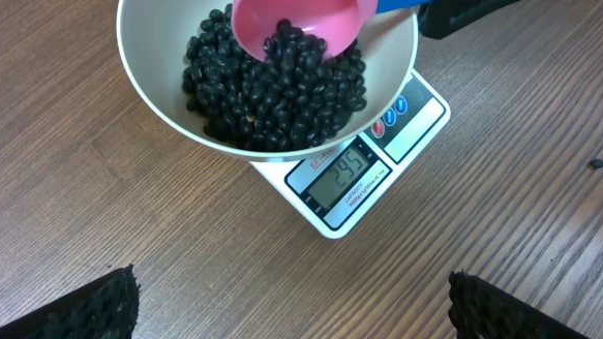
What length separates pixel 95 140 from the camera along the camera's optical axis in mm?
269

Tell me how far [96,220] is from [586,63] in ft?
1.513

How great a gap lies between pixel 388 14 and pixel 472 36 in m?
0.158

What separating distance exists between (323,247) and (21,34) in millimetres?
313

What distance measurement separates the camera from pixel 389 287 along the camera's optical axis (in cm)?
25.9

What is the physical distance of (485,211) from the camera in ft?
0.917

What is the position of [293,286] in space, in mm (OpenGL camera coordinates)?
(-6, -89, -253)

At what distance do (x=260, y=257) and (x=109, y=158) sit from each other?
0.144m

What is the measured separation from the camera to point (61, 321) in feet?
0.217

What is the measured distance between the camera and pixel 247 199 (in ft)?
0.874

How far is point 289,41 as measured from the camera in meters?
0.217

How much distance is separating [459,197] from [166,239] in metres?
0.239

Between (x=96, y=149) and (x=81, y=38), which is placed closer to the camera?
(x=96, y=149)

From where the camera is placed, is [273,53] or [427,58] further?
[427,58]

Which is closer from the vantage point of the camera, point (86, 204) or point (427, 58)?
point (86, 204)

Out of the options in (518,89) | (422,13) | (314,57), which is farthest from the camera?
(518,89)

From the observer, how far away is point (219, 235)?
0.259m

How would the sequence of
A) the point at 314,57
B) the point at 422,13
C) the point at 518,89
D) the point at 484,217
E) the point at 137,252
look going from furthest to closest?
the point at 518,89 → the point at 484,217 → the point at 137,252 → the point at 314,57 → the point at 422,13

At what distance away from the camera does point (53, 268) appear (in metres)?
0.244

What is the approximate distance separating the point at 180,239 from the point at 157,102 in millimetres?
116

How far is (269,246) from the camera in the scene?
25.9 centimetres

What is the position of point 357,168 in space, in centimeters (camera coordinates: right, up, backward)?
(4.3, 0.0, -25.9)

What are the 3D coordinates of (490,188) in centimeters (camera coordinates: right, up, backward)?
(16.1, -1.6, -28.4)
